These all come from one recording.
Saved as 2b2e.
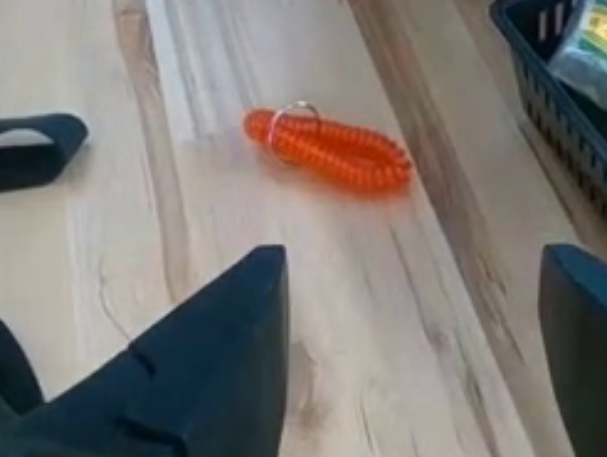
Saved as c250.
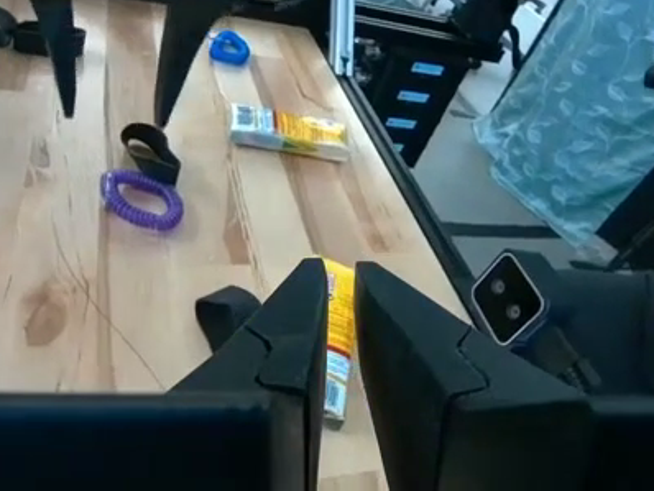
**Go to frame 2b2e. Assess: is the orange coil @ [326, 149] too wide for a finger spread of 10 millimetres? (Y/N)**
Y

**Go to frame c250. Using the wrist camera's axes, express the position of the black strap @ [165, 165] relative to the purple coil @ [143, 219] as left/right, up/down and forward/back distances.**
right by 6 millimetres, up by 35 millimetres, forward by 28 millimetres

